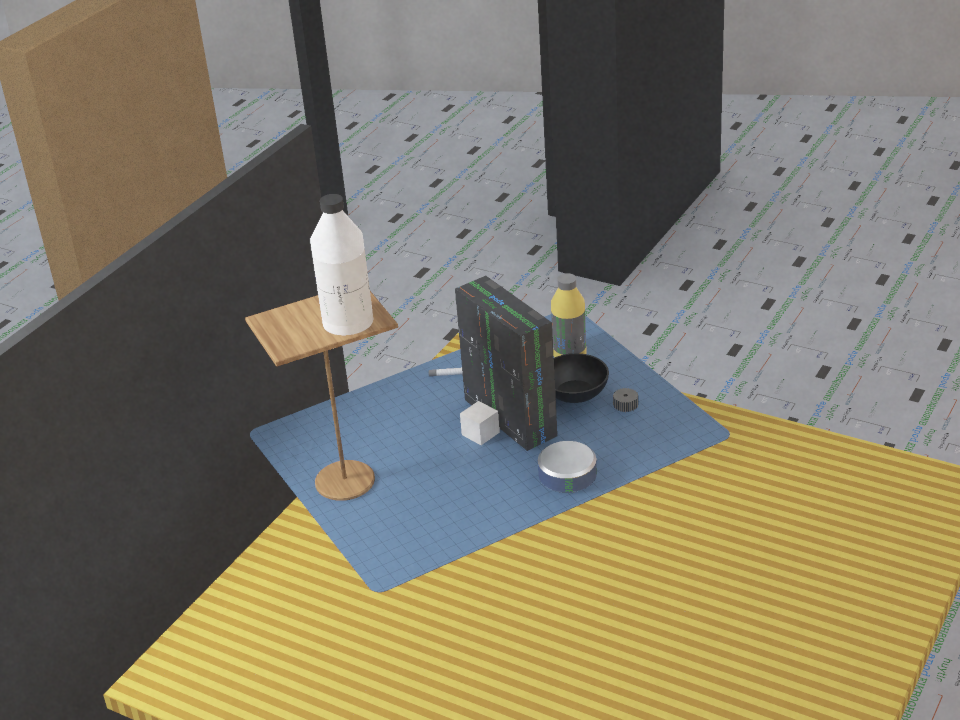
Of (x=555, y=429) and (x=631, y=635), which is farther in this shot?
(x=555, y=429)

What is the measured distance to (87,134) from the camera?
3664 mm

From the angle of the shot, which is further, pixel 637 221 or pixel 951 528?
pixel 637 221

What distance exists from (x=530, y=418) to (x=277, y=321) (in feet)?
1.350

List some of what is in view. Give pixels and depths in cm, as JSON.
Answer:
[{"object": "bottle", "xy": [341, 270], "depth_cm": 203.2}, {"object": "block", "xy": [479, 423], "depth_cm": 231.6}]

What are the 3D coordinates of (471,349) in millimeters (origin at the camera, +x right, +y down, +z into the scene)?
(-13, -16, 2347)

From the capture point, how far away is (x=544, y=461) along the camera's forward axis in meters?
2.241

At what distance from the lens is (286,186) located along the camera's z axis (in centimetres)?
250.7

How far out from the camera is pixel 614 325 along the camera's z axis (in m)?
4.247

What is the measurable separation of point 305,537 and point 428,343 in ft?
6.775

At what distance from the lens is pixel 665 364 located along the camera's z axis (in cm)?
408.1

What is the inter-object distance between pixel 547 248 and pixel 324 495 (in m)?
2.443

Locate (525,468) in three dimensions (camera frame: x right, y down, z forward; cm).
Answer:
(6.7, 16.0, 228.7)

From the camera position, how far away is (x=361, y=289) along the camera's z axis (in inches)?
81.23

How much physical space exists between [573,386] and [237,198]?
59.9 centimetres

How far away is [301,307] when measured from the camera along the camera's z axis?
2155 millimetres

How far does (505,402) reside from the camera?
231.8 cm

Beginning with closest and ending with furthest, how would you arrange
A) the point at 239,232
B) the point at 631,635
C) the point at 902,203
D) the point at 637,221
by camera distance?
the point at 631,635, the point at 239,232, the point at 637,221, the point at 902,203
